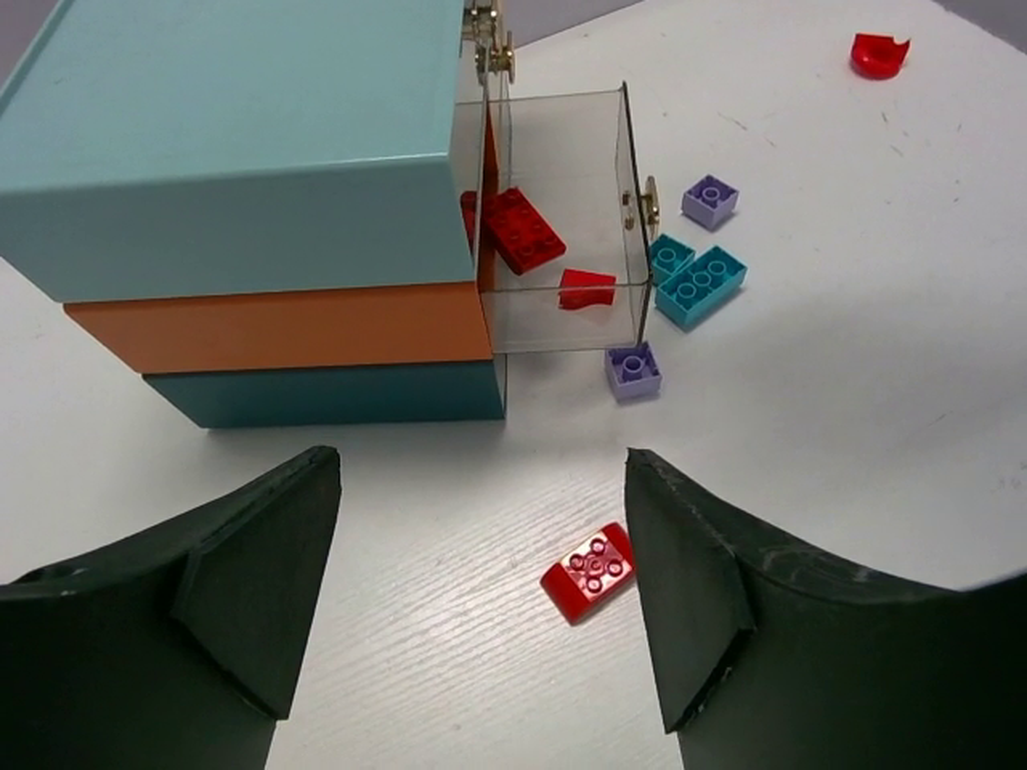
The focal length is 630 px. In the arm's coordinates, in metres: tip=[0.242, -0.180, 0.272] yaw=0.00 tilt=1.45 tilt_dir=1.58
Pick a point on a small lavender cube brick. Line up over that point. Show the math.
Small lavender cube brick: pixel (708, 204)
Going straight down, the gripper lands at: (528, 658)
Offset right in the image: about 0.155 m
Offset up in the image: about 0.341 m
Image right, in the arm's axes = (cos(yaw), sin(yaw)) = (cos(0.00), sin(0.00)) = (1.000, 0.000)
Image up, in the arm's axes = (-sin(yaw), cos(yaw)) = (0.000, 1.000)
Move = offset right * image right + offset up * image up = 0.155 * (1.000, 0.000) + 0.341 * (0.000, 1.000) = (0.155, 0.341) m
Goal = tip + move = (0.242, -0.180) + (0.155, 0.341) = (0.397, 0.161) m
Distance to move = sqrt(0.155^2 + 0.341^2) = 0.375 m
Lined up to begin with (within 0.02 m)? 0.375 >= 0.02, so no
